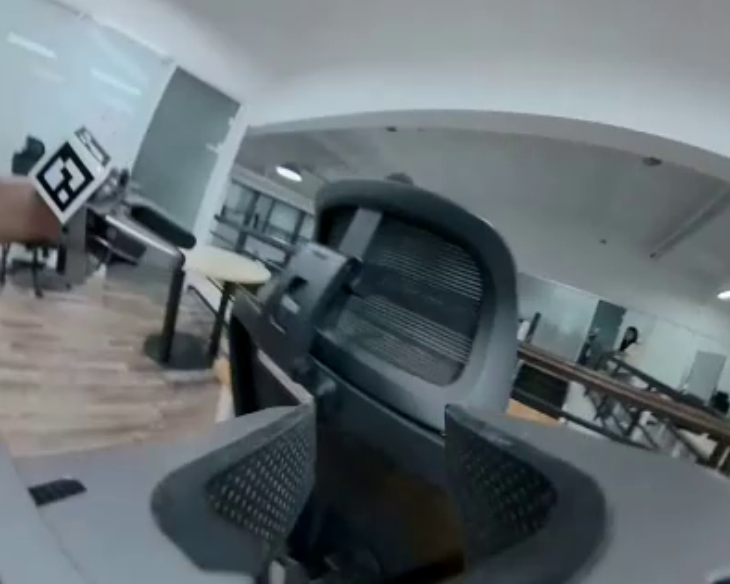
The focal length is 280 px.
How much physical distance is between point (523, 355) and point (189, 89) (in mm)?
3687

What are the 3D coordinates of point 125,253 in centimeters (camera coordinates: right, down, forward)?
(-25.6, -3.6, 24.7)

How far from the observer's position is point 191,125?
2.435 m

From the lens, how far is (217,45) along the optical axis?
2.192 m

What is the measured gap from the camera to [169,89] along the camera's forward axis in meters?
2.109

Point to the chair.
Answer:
(401, 303)

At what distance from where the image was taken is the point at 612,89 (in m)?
0.908

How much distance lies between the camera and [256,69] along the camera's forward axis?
2.597 m

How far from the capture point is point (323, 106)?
2.165 meters

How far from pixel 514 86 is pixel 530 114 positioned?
0.813ft

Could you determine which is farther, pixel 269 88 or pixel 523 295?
pixel 523 295

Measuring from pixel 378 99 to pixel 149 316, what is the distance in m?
2.597

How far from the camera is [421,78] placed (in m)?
1.612

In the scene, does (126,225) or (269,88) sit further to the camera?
(269,88)

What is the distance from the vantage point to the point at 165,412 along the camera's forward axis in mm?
1339

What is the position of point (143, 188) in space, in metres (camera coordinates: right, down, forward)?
(-2.295, -1.014, 2.356)

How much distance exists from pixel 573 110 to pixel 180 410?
2679 millimetres
